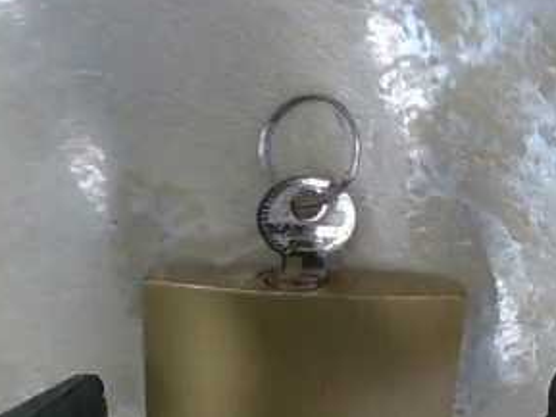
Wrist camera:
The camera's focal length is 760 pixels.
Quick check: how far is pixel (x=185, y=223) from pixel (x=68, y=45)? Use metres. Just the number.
0.042

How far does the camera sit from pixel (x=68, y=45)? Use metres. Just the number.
0.159

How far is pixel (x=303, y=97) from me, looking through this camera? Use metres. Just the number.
0.159

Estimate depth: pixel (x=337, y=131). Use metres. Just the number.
0.161

